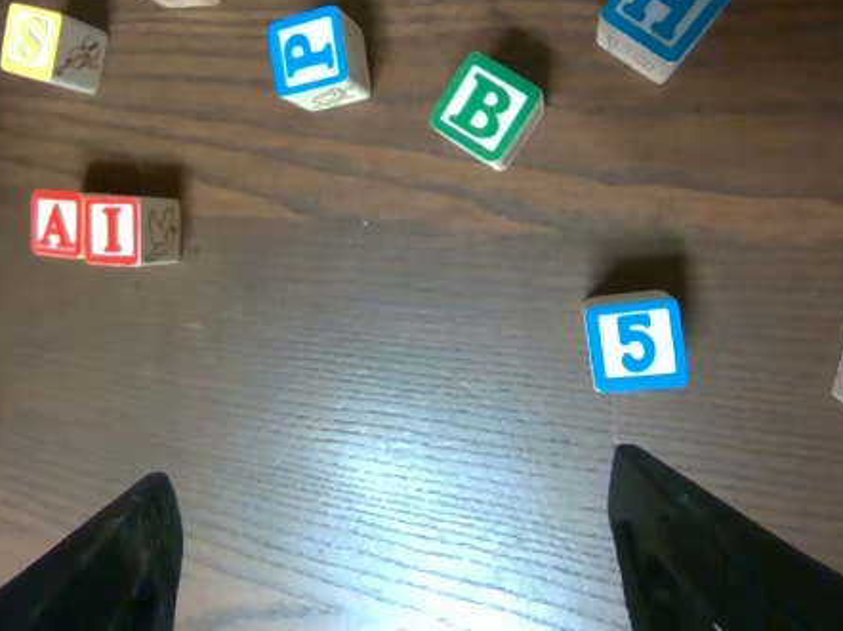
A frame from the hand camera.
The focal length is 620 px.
If the cream fish block seen at (x=56, y=48) were turned to face toward the cube seen at (x=632, y=323), which way would it face in the image, left or right?
=> Right
Held up as a printed transparency and seen from its reverse side, which side of the cream fish block seen at (x=56, y=48) would the cube seen at (x=632, y=323) be on, left or right?
=> Left
